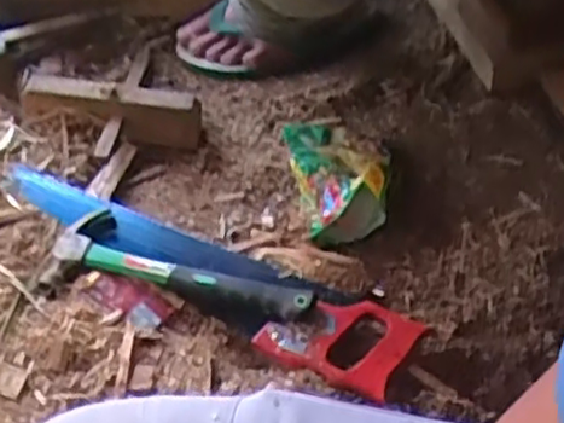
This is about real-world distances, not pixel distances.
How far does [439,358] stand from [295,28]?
447 millimetres

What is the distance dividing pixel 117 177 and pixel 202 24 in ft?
0.941

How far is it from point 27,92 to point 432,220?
48.7 cm

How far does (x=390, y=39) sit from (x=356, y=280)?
0.374 metres

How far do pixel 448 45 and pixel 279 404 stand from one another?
0.662 meters

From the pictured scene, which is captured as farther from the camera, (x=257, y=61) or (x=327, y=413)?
(x=257, y=61)

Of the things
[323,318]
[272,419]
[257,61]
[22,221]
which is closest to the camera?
[272,419]

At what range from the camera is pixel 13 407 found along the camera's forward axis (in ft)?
2.492

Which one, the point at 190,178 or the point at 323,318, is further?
the point at 190,178

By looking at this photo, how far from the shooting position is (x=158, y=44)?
1159 mm

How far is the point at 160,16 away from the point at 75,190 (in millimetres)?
345

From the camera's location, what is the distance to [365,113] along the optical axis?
39.46 inches

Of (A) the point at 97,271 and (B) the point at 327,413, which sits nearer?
(B) the point at 327,413

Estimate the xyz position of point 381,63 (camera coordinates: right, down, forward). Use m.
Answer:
(0.130, -0.193, 1.081)

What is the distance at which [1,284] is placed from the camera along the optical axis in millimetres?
827

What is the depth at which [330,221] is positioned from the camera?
34.35 inches

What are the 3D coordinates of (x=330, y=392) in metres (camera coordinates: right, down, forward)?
(0.044, 0.166, 0.754)

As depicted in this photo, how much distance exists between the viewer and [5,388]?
30.18 inches

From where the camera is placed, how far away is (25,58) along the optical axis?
1.091 m

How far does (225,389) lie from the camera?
0.777 m

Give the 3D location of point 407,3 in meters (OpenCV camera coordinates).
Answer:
(0.186, -0.307, 1.220)

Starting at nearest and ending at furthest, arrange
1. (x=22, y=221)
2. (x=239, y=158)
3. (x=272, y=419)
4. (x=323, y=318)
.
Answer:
(x=272, y=419)
(x=323, y=318)
(x=22, y=221)
(x=239, y=158)

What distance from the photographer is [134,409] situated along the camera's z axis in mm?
586
